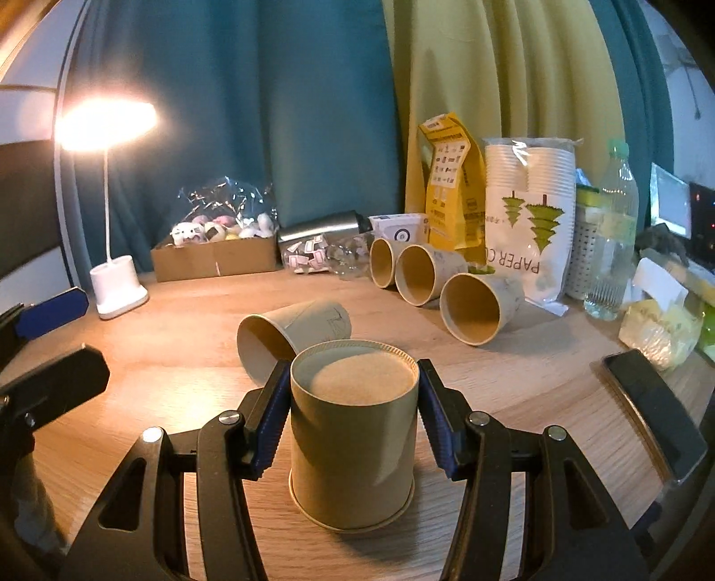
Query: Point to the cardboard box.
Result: column 215, row 256
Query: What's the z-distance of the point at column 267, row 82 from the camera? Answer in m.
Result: That's 0.404 m.
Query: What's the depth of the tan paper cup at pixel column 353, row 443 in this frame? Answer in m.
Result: The depth is 0.088 m.
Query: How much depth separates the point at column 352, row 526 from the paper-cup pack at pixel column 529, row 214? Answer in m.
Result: Depth difference is 0.196 m.
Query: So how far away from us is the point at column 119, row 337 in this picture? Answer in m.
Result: 0.270 m from the camera.
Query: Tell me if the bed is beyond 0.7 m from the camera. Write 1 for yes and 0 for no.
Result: I don't see any bed in this image.
